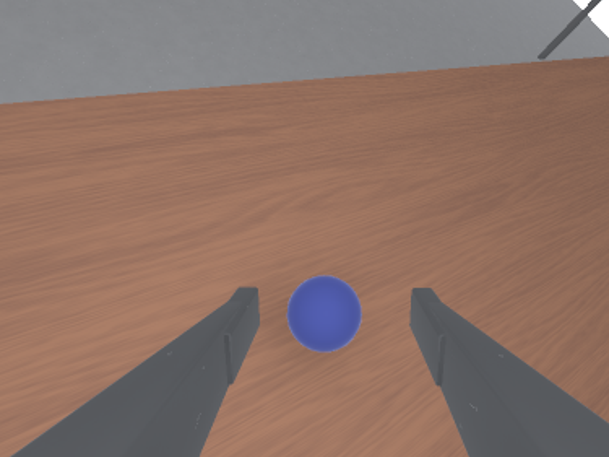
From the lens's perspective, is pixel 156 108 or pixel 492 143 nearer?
pixel 156 108

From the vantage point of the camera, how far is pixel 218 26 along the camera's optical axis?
1.658 metres

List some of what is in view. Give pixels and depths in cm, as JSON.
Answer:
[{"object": "ball", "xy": [323, 314], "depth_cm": 17.1}]

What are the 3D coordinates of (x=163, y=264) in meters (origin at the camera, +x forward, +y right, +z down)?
(0.203, -0.082, 0.021)

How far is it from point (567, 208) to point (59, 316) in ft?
1.419

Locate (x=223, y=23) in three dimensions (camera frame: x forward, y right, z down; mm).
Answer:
(1679, -386, -992)

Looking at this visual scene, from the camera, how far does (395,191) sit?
0.277m

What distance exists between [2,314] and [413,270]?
0.783 ft

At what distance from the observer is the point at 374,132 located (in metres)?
0.303

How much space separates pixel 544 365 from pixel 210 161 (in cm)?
29.0

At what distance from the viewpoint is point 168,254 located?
0.676 feet

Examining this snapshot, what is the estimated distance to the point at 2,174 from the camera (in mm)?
204

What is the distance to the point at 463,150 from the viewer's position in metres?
0.327

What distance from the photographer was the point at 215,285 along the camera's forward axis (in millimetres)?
205

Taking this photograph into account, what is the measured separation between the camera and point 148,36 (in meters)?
1.508

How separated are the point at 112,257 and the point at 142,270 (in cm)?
1.7
